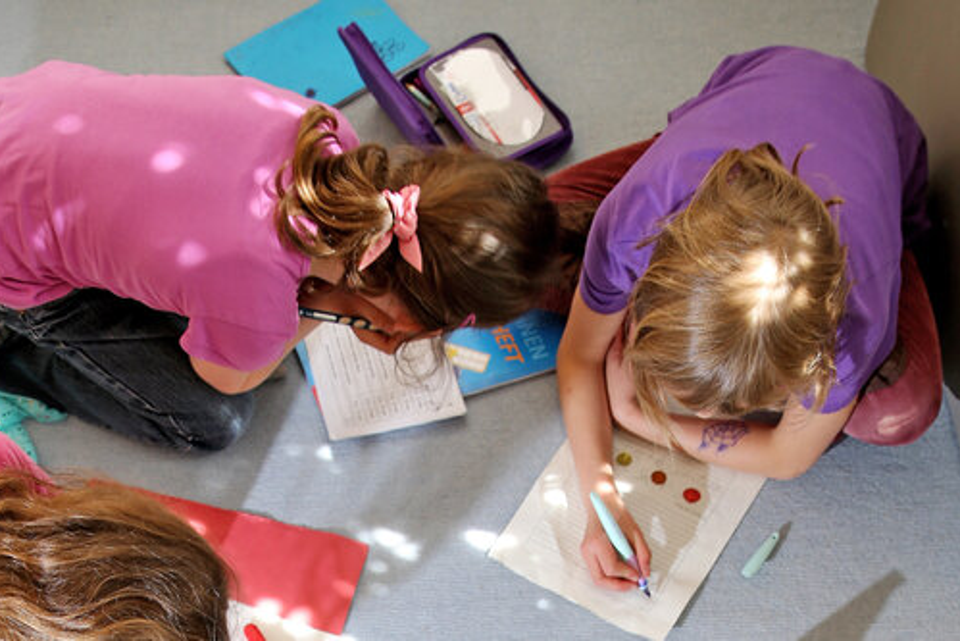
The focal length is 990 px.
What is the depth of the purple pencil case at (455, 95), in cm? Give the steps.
Edges: (358, 74), (570, 120)
True span across the line of sight: about 32.8 cm
Span in the image = sqrt((570 - 358)^2 + (120 - 74)^2) = 217 px
Depth = focal length * true span / span in the image = 990 * 32.8 / 217 = 149.6 cm
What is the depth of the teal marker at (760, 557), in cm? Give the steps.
Edges: (780, 532), (743, 577)
True span across the line of sight: about 6.7 cm
Span in the image = sqrt((780 - 743)^2 + (577 - 532)^2) = 58 px
Depth = focal length * true span / span in the image = 990 * 6.7 / 58 = 114.4 cm
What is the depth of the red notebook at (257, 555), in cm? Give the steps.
Edges: (146, 492), (365, 561)
True span across the line of sight: about 28.1 cm
Span in the image = sqrt((365 - 146)^2 + (561 - 492)^2) = 230 px
Depth = focal length * true span / span in the image = 990 * 28.1 / 230 = 121.0 cm
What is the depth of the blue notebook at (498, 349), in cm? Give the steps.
Edges: (449, 353), (564, 318)
True span across the line of sight: about 16.3 cm
Span in the image = sqrt((564 - 449)^2 + (353 - 318)^2) = 120 px
Depth = focal length * true span / span in the image = 990 * 16.3 / 120 = 134.5 cm
